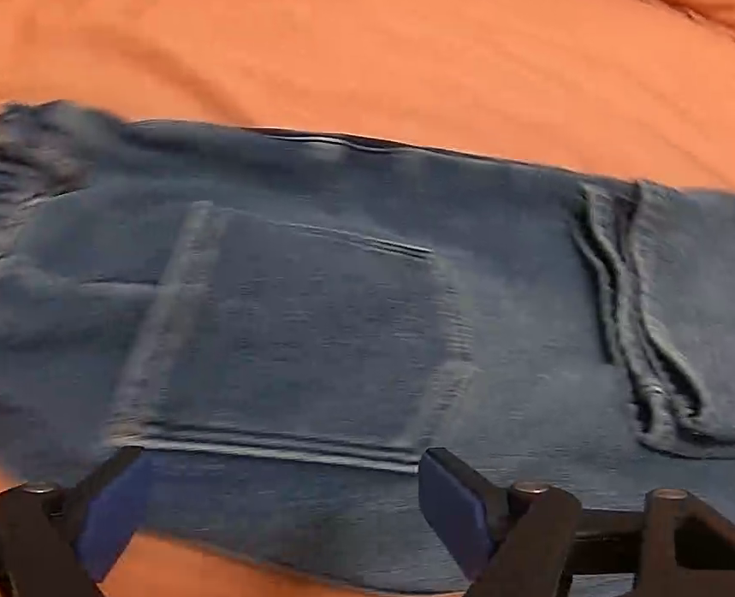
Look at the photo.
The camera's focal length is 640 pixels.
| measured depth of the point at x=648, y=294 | 36.9 cm |
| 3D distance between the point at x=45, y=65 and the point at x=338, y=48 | 21.8 cm |
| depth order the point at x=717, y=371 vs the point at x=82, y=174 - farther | The point at x=717, y=371 |
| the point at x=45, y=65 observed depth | 38.6 cm |
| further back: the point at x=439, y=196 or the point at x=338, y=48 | The point at x=338, y=48 |
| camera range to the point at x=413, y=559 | 23.0 cm |
